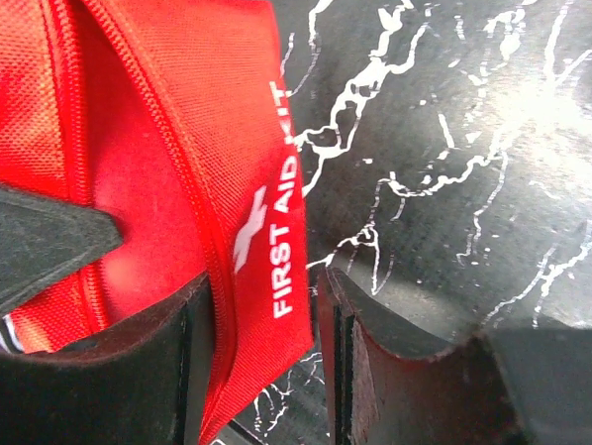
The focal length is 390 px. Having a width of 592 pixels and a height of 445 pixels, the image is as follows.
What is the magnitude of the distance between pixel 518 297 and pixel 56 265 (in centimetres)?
19.9

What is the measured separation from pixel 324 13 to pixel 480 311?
0.580ft

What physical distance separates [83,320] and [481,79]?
198mm

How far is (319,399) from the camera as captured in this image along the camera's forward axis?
0.25 meters

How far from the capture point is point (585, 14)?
165 mm

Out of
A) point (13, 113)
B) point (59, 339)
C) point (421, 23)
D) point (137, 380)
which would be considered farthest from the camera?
point (421, 23)

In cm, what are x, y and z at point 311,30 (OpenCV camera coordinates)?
(0.8, -10.5, 21.4)

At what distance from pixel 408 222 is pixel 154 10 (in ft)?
0.50

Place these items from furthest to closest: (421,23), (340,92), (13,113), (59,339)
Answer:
1. (340,92)
2. (421,23)
3. (59,339)
4. (13,113)

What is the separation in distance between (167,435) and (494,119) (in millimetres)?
185

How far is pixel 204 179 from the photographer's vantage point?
11.5cm

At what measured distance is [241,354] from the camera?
139 mm

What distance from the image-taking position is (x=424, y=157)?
0.655ft

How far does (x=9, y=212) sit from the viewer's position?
0.357 ft

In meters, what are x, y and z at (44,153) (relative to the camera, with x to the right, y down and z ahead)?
(-0.075, -0.021, 0.114)

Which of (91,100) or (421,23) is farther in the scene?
(421,23)

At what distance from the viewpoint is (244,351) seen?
0.14 meters

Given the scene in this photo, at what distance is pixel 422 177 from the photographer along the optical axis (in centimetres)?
20.2

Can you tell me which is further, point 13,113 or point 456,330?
point 456,330

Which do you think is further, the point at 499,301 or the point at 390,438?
the point at 499,301

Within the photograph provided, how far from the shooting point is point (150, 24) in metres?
0.11

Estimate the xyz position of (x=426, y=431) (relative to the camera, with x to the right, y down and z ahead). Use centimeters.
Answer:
(1.8, 2.8, 5.2)
